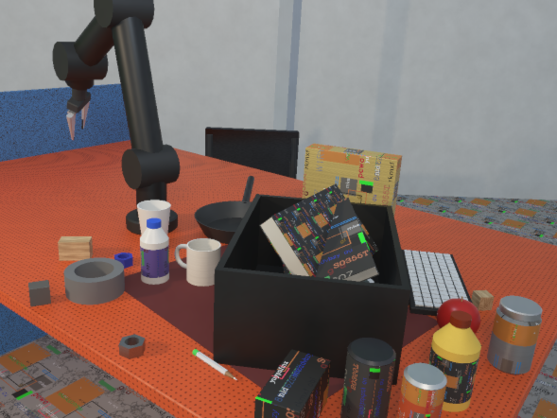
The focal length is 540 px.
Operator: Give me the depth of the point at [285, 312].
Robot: 33.7 inches
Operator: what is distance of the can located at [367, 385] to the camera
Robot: 28.8 inches
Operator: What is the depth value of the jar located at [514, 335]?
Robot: 35.0 inches
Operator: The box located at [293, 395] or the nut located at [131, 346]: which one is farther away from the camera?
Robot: the nut
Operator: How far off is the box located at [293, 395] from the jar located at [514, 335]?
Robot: 15.9 inches
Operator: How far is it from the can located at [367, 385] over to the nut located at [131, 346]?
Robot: 15.7 inches
